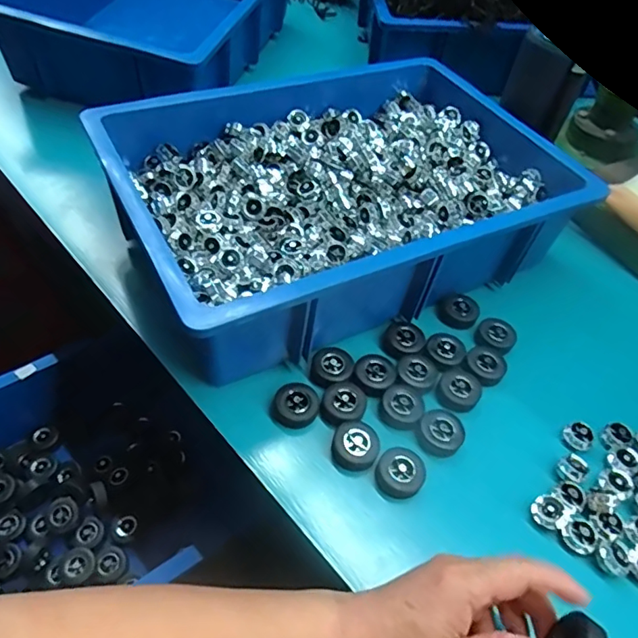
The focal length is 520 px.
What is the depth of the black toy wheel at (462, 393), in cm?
46.6
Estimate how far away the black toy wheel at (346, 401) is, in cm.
44.1
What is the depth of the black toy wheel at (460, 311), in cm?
53.2
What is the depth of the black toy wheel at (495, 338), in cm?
51.3
